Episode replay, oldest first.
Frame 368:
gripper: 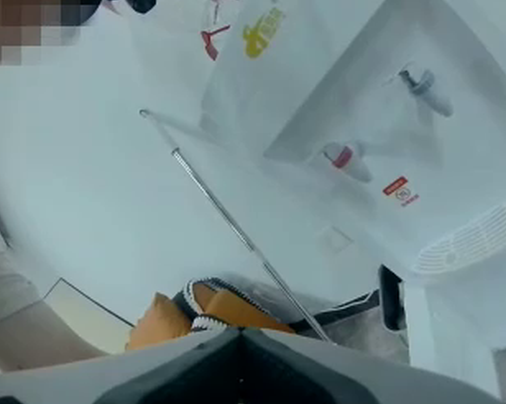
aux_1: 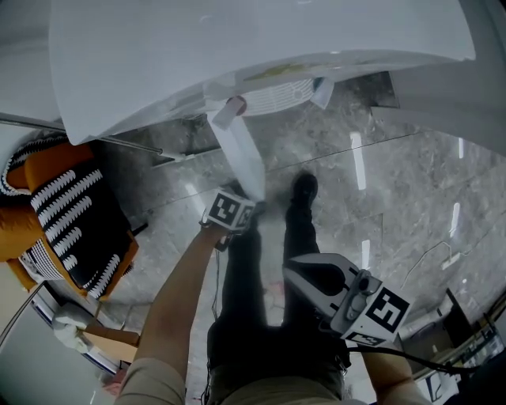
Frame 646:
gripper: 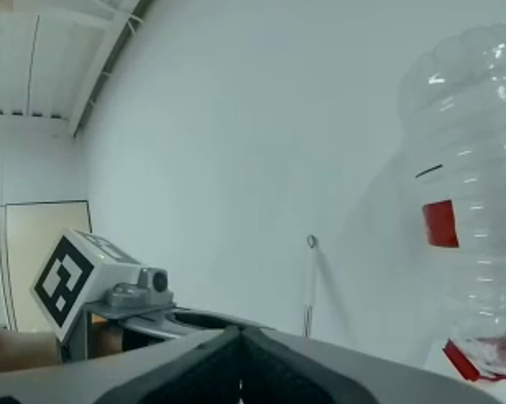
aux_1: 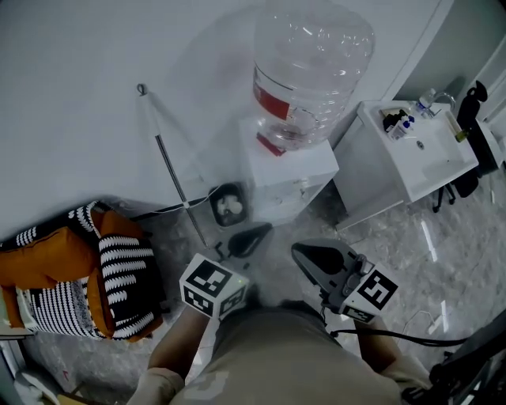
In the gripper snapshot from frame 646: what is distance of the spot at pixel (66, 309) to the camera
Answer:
Around 13 cm.
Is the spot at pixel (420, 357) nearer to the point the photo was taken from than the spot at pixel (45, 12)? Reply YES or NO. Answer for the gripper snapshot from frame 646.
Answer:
YES
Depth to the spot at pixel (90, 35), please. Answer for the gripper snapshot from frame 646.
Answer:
Approximately 161 cm.
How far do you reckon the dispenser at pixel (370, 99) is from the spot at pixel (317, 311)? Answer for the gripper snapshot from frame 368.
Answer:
Just about 101 cm.
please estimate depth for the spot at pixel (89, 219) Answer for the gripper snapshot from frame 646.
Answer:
Estimated at 250 cm.
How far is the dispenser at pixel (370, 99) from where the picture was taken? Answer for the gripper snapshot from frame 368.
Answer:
Looks like 25 cm.
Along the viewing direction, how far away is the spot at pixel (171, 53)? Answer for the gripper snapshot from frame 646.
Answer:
The camera is 115 cm from the spot at pixel (171, 53).
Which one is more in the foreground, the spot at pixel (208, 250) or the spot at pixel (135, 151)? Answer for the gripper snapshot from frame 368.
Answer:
The nearer one is the spot at pixel (135, 151).
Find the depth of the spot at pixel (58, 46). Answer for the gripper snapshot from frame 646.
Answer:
It's about 159 cm away.
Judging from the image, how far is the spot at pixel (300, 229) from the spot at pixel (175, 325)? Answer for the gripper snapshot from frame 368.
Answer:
About 67 cm.
